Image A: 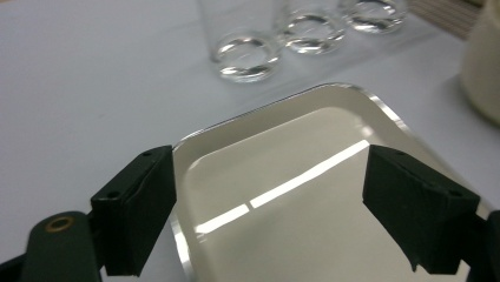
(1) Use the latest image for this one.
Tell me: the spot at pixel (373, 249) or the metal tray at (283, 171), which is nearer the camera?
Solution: The spot at pixel (373, 249)
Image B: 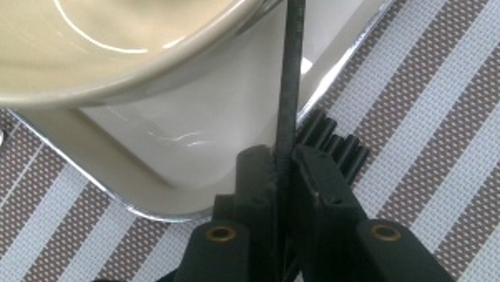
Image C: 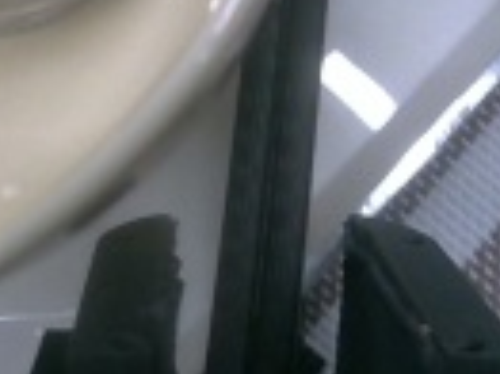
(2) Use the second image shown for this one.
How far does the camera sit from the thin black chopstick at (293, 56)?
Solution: 0.087 m
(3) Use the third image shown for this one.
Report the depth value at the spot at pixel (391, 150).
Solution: 0.134 m
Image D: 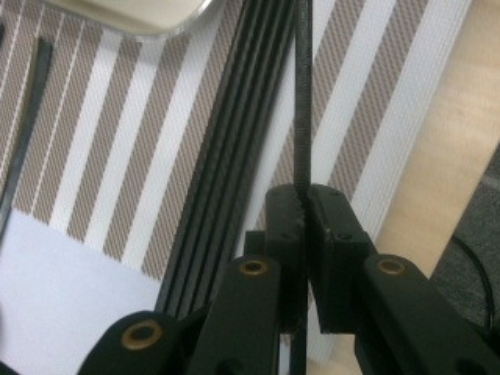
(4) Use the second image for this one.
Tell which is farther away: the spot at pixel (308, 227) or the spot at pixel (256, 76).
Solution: The spot at pixel (256, 76)
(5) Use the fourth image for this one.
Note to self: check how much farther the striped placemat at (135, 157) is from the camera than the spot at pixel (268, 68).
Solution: 0.022 m
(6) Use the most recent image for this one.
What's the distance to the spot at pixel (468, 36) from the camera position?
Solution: 0.139 m
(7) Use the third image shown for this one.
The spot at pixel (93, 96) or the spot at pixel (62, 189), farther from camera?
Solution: The spot at pixel (93, 96)
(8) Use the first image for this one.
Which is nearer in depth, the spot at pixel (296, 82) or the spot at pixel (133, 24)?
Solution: The spot at pixel (296, 82)
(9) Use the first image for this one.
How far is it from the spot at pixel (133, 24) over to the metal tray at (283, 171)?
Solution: 0.241 m
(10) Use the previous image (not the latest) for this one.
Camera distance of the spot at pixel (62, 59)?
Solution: 0.128 m
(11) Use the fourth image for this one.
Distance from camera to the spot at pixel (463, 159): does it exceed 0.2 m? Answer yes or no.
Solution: No
